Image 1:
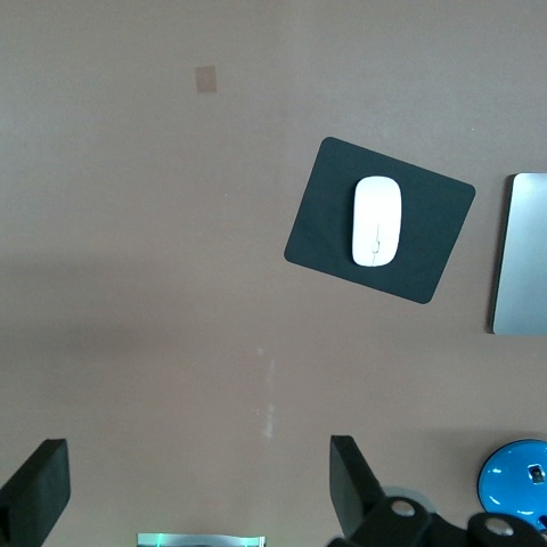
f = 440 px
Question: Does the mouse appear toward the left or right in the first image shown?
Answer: Right

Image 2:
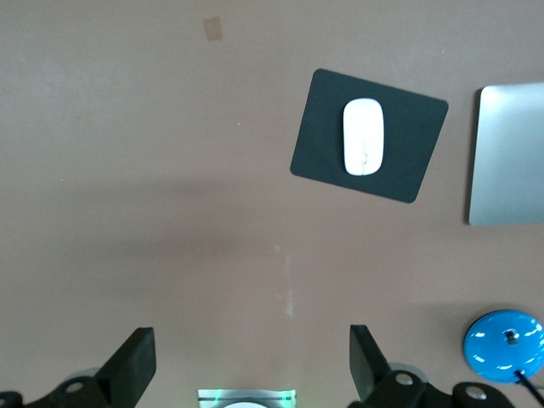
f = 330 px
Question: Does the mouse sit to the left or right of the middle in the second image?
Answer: Right

